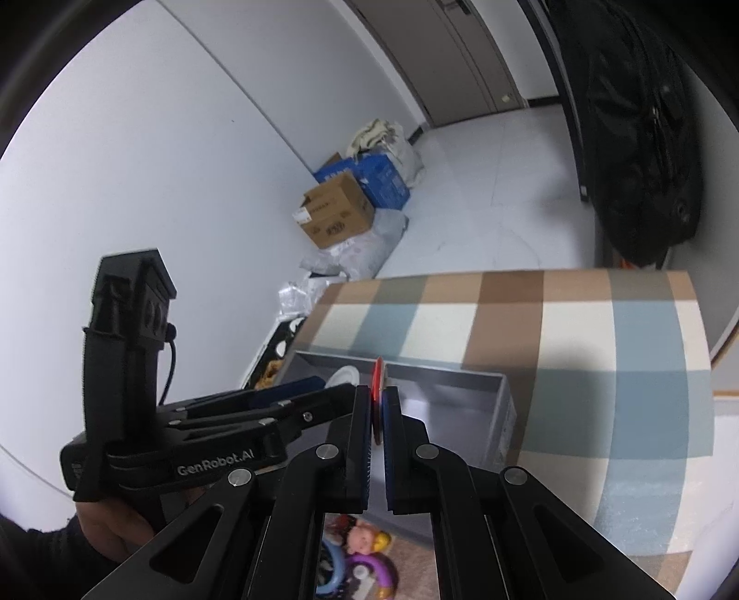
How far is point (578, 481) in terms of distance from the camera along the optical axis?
117mm

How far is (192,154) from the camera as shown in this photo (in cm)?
73.6

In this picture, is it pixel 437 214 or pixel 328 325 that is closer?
pixel 328 325

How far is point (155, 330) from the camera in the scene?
0.383ft

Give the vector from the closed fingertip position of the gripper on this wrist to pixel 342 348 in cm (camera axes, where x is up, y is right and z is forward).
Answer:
(0.8, -3.9, 17.1)

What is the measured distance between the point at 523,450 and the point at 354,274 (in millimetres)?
910

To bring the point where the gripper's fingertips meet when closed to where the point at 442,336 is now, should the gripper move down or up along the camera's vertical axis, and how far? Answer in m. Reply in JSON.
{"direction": "up", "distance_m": 0.023}

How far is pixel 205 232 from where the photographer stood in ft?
2.738

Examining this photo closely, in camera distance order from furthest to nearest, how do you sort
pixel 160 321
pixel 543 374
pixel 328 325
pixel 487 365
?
pixel 328 325
pixel 487 365
pixel 543 374
pixel 160 321

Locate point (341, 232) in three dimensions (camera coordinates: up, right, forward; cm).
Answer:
(34.6, -14.2, 107.7)

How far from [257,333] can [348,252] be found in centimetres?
46.9

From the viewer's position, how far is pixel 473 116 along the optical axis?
1706 mm

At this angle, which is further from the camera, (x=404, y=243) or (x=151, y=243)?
(x=404, y=243)

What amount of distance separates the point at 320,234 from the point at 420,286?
898mm

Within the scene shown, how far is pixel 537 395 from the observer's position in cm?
16.8

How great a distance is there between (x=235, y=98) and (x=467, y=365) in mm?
1313

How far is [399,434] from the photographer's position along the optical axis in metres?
0.083

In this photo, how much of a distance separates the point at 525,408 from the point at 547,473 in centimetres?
4.9

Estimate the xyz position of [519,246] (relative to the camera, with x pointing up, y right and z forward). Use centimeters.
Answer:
(23.4, 44.5, 79.4)

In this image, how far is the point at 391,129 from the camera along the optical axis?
3.886 ft

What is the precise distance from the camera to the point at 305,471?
0.065 meters

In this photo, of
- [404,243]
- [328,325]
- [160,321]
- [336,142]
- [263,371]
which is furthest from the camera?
[336,142]

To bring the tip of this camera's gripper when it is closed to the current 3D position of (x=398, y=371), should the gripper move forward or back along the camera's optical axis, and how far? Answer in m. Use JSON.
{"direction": "forward", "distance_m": 0.054}

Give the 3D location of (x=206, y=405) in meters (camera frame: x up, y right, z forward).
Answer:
(-0.052, -0.106, 0.148)

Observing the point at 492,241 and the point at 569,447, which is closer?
the point at 569,447

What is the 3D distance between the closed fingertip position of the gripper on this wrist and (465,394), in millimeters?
67

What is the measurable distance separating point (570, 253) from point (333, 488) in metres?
0.864
